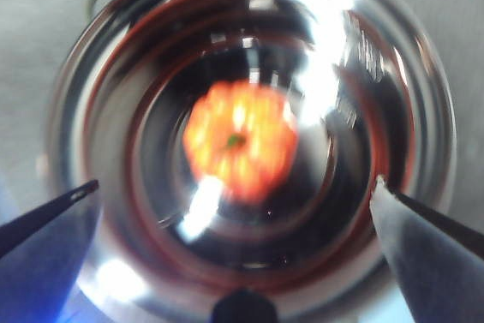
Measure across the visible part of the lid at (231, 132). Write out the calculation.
Actual span ≈ 24.1 cm
Opposite edges: (47, 133), (453, 131)
Span in pixels = √((453 − 47)² + (133 − 131)²) = 406 px
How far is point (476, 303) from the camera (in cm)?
7.2
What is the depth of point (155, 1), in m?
0.260
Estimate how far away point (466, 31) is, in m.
0.361
